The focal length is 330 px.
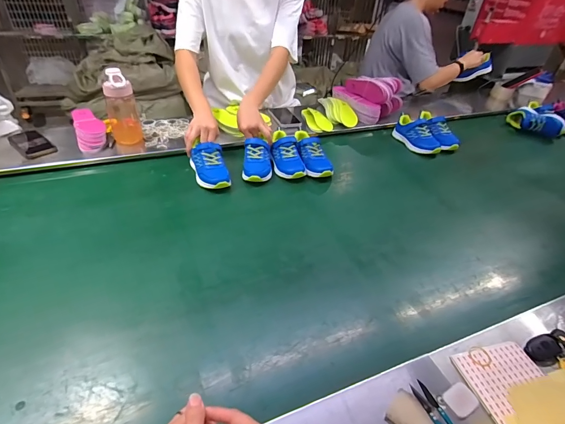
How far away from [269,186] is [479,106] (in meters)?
1.32

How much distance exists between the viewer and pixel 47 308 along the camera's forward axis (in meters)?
0.57

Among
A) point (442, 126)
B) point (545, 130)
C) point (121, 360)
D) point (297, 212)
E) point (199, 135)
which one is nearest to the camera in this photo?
point (121, 360)

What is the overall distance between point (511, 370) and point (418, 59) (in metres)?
1.27

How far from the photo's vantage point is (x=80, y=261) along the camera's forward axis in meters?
0.64

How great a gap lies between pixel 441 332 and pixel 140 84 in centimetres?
216.1

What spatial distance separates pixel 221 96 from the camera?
46.06 inches

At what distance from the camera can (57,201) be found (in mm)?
776

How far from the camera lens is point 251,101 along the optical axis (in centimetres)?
97.4

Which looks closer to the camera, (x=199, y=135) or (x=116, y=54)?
(x=199, y=135)

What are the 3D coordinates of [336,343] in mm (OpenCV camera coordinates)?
(89, 217, 546)

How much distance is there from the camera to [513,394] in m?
0.42

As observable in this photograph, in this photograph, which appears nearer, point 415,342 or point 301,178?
point 415,342

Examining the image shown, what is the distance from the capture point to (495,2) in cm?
164.0

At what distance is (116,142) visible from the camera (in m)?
0.98

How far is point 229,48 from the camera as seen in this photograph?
3.625 feet

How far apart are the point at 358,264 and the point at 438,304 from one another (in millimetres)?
165

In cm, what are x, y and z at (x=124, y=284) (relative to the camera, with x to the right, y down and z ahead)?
(-29.1, 13.3, 60.4)

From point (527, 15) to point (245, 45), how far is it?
1.49 meters

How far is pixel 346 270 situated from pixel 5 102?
40.74 inches

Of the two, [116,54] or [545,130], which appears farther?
[116,54]

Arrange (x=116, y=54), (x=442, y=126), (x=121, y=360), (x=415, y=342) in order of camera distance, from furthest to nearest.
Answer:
(x=116, y=54) → (x=442, y=126) → (x=415, y=342) → (x=121, y=360)

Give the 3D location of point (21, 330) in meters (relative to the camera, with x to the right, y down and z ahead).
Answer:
(-0.425, 0.194, 0.532)
